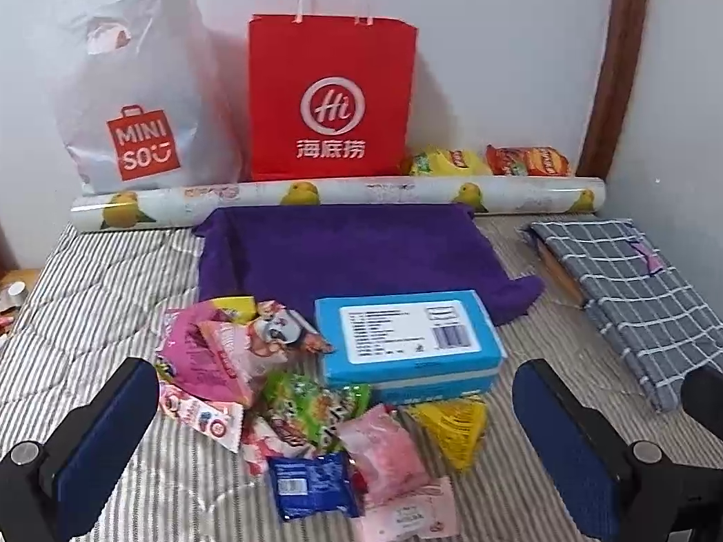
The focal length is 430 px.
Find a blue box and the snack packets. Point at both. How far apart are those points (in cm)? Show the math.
Blue box: pixel (410, 338), depth ≈ 34.6 cm
Snack packets: pixel (317, 411), depth ≈ 28.2 cm
Difference in the image plane ≈ 8.4 cm
Depth difference = 34.6 - 28.2 = 6.4 cm
Distance = √(difference in the image plane² + depth difference²) = √(8.4² + 6.4²) = 10.6 cm
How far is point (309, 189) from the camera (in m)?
0.564
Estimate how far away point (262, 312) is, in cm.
35.1
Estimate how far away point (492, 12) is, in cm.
62.1
